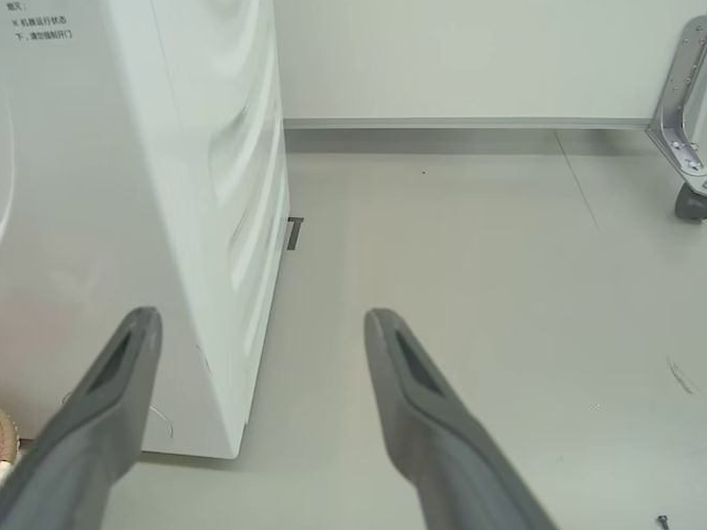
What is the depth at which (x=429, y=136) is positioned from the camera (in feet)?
3.58

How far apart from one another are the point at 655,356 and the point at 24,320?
0.68 meters

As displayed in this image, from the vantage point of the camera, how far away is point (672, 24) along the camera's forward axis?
88.0 cm

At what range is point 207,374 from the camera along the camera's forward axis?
1.314 ft

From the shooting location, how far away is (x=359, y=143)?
1.07 m

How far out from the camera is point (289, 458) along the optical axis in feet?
1.75

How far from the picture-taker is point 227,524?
0.47 meters

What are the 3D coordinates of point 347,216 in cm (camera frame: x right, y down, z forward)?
(-2.0, -8.1, 88.3)

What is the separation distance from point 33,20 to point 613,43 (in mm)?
875

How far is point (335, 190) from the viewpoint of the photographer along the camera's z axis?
944mm

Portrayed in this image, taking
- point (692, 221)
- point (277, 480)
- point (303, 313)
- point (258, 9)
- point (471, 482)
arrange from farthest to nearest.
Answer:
1. point (692, 221)
2. point (303, 313)
3. point (258, 9)
4. point (277, 480)
5. point (471, 482)

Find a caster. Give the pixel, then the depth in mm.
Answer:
(692, 197), 851 mm

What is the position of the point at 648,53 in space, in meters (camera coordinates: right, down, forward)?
(0.429, -0.314, 0.904)

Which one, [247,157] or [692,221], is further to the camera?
[692,221]

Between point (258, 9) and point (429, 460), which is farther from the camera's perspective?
point (258, 9)

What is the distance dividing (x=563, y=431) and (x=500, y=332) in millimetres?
147

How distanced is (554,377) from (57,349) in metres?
0.54

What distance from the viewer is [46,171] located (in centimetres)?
27.6
